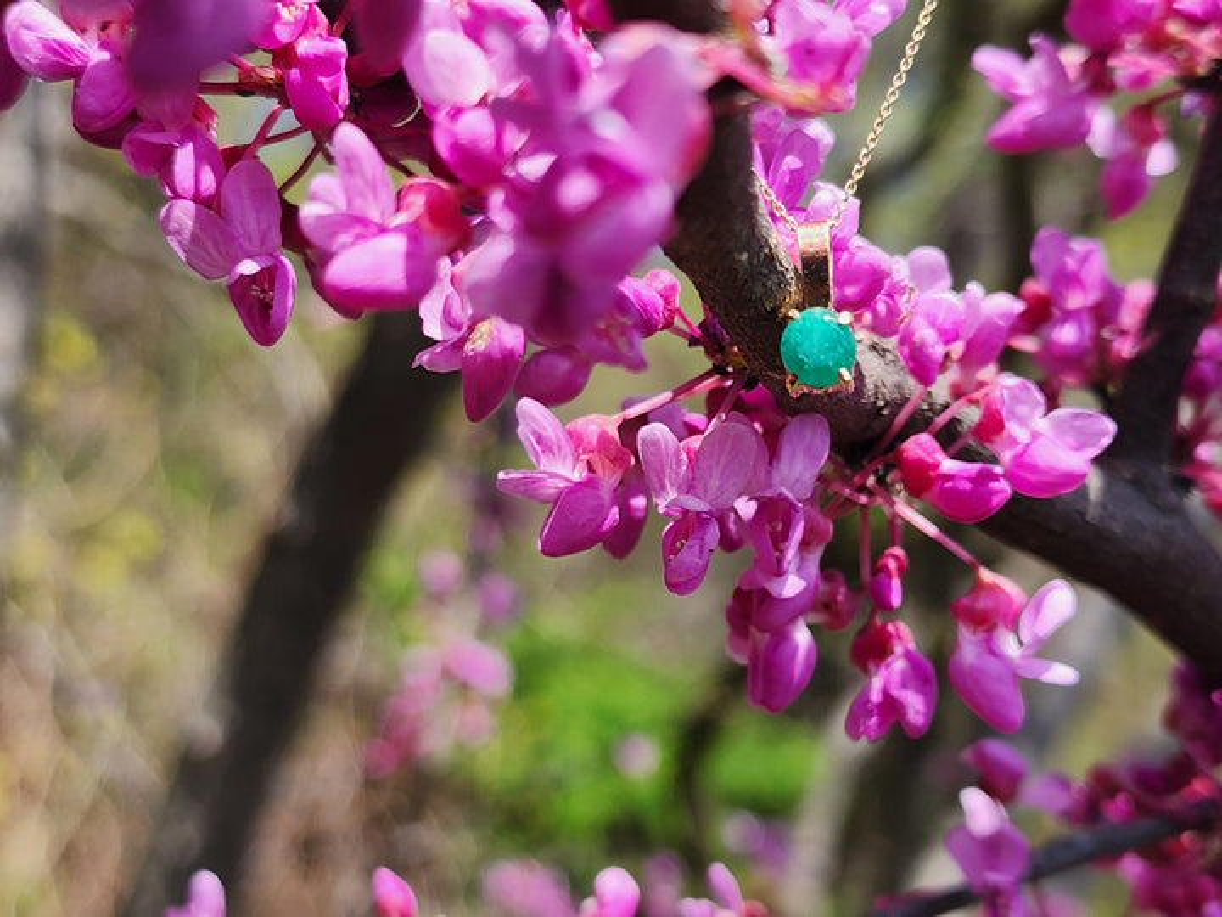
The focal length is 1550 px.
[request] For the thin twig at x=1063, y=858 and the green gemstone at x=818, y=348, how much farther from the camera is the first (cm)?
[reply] About 5.3 centimeters.
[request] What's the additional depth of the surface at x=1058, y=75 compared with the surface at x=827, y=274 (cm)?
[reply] About 3.5 centimeters.
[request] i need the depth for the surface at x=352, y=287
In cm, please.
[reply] About 11.0 centimeters.
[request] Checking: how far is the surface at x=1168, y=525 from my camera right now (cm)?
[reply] About 15.7 centimeters.
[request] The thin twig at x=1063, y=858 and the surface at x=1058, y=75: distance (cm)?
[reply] About 8.7 centimeters.
